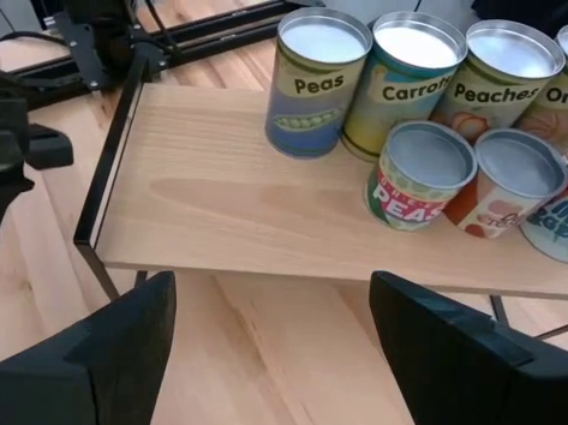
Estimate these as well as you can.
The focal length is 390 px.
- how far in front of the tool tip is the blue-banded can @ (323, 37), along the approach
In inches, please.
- 8.6in
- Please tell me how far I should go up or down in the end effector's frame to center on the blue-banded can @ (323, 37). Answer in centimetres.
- 8.0cm up
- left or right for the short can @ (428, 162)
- right
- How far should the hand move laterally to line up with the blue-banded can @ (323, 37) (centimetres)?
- 4.9cm right
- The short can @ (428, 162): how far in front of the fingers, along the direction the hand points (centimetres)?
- 18.1cm
